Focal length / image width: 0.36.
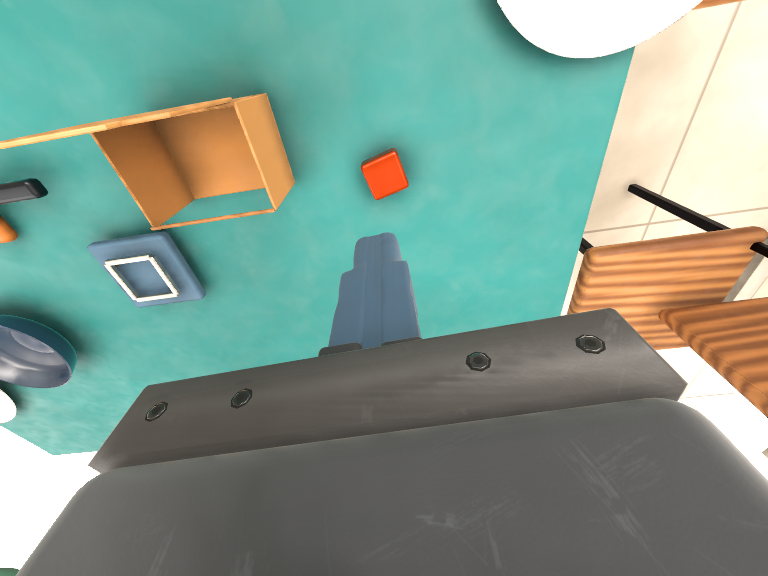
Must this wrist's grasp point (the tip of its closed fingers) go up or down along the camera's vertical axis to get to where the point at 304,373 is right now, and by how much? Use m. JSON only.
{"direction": "down", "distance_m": 0.037}

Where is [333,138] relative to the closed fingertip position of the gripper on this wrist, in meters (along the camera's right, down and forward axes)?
(-0.059, -0.162, 0.210)

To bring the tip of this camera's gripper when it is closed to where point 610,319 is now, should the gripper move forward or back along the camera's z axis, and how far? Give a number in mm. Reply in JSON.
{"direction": "back", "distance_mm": 92}

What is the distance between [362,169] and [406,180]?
5.5 cm

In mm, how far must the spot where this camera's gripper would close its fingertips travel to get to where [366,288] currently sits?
45

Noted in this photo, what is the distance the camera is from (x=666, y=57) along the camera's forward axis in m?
0.947

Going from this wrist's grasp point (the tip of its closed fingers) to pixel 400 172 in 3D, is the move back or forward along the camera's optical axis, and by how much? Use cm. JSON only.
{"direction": "forward", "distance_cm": 21.2}

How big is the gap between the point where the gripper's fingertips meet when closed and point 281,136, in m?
0.290

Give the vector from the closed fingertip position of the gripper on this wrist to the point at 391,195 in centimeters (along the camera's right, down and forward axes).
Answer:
(1.2, -10.6, 25.3)

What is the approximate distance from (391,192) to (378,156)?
0.146 ft

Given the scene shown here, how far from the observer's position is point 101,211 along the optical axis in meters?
0.411

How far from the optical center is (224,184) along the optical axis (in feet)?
1.276

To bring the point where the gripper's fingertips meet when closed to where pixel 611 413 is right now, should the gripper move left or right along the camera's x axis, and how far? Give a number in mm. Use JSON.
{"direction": "right", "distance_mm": 37}

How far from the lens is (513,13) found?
0.284m

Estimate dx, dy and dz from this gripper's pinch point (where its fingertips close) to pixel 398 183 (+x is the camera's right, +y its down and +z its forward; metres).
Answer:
(0.020, -0.111, 0.220)

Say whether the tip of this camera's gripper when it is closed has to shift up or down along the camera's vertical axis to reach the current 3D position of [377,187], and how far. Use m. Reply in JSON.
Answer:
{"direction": "up", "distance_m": 0.107}

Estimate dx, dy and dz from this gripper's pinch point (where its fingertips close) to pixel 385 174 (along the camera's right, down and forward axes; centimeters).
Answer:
(0.4, -12.0, 21.3)

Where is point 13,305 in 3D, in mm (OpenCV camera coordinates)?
(-624, 29, 506)

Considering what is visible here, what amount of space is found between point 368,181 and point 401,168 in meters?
0.043

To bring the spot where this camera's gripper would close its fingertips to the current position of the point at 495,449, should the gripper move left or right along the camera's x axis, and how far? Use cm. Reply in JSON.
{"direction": "right", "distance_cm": 1.9}
